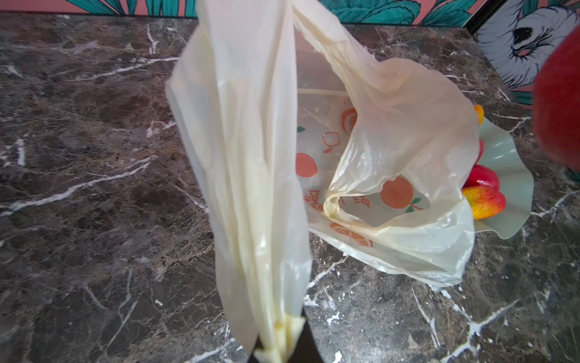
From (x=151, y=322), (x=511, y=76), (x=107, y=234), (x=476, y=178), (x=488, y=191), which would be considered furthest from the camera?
(x=511, y=76)

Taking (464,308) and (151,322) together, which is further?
(464,308)

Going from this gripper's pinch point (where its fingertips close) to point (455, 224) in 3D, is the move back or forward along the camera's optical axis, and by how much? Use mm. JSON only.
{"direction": "forward", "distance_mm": 104}

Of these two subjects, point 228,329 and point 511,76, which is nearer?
point 228,329

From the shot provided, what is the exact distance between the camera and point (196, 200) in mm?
280

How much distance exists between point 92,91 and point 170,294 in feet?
1.00

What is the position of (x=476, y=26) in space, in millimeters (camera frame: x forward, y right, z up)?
(610, 578, 418)

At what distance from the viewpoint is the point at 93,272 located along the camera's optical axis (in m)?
0.23

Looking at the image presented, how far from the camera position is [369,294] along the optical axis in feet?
0.91

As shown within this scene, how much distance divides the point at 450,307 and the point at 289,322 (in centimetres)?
34.7

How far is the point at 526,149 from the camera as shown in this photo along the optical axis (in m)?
0.44

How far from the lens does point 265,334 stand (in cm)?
6.5

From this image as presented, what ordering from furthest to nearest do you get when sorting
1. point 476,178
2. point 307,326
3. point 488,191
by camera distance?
point 476,178 → point 488,191 → point 307,326

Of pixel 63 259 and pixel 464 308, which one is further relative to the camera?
pixel 464 308

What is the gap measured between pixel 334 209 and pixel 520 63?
2.331 ft

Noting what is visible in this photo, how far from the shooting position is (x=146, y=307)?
0.748ft

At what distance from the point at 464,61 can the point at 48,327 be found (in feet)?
2.88

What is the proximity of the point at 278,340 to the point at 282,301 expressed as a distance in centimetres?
1.5

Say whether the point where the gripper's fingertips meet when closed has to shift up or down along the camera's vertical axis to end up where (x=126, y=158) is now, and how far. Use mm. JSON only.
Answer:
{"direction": "up", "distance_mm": 73}

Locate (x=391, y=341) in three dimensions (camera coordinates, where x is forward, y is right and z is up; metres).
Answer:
(0.260, 0.136, -0.198)

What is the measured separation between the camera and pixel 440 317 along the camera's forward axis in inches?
11.08

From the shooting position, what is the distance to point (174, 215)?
0.879 ft

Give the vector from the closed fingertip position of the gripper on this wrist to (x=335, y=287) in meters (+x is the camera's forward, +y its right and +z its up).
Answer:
(0.176, 0.068, -0.089)

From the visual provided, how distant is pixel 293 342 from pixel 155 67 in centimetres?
42.4

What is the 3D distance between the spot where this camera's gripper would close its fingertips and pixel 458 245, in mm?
209

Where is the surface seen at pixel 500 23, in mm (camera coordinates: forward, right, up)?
(566, 602, 398)

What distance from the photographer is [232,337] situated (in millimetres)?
232
